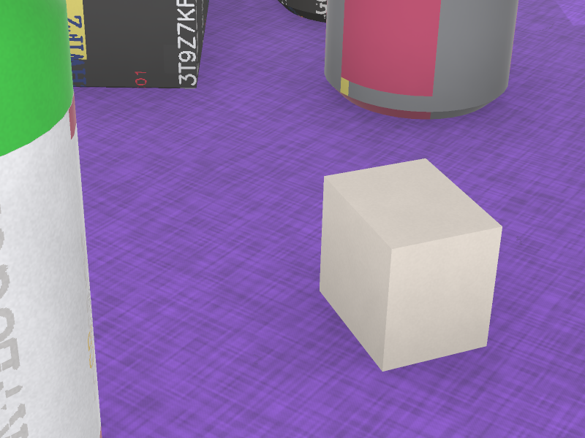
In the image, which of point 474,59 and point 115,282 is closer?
point 115,282

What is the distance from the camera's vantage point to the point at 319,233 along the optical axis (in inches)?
14.65

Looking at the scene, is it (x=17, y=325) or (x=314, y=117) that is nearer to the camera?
(x=17, y=325)

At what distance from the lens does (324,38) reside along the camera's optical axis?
527 millimetres

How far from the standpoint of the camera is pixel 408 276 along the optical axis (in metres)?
0.295

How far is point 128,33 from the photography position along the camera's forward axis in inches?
18.09

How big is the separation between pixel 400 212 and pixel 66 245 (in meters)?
0.120

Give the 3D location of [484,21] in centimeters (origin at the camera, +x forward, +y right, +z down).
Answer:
(43.1, 7.3, -7.5)

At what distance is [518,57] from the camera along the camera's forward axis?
51.2 centimetres

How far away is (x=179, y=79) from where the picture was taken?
47.0 centimetres

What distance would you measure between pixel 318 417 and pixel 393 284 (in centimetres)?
3.9

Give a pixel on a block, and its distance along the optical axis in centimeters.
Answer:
(408, 262), 29.3 centimeters

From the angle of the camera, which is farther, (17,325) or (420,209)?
(420,209)

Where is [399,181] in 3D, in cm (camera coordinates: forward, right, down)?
(32.1, 3.0, -1.1)

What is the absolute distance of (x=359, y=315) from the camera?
31.6cm

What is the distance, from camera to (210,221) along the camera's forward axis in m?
0.377

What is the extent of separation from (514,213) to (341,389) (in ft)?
0.380

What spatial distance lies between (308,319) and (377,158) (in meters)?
0.108
